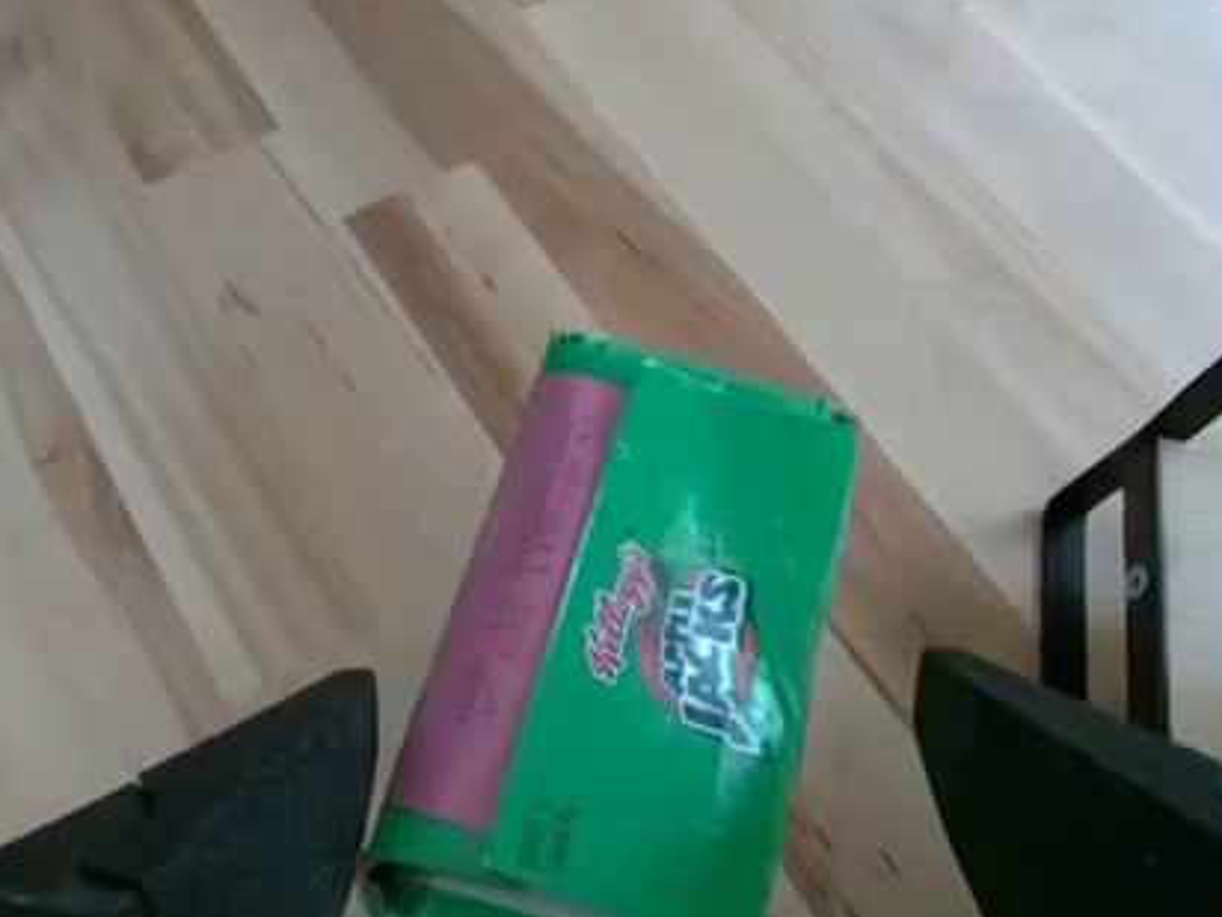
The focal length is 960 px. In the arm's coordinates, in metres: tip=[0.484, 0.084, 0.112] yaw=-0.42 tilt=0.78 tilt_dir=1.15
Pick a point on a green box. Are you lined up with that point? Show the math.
Green box: at (582, 829)
Spot straight below the gripper: (659, 685)
Offset right in the image ~ -0.009 m
Offset up in the image ~ -0.017 m
Image right, in the arm's axes = (cos(yaw), sin(yaw)) = (cos(-0.42), sin(-0.42)) = (0.913, -0.408)
Image up, in the arm's axes = (-sin(yaw), cos(yaw)) = (0.408, 0.913)
Move = offset right * image right + offset up * image up = -0.009 * (0.913, -0.408) + (-0.017) * (0.408, 0.913) = (-0.015, -0.012) m
Target = tip + move = (0.484, 0.084) + (-0.015, -0.012) = (0.469, 0.072) m
Distance to move = sqrt((-0.015)**2 + (-0.012)**2) = 0.019 m
Lined up (within 0.02 m)? 0.019 < 0.02, so yes
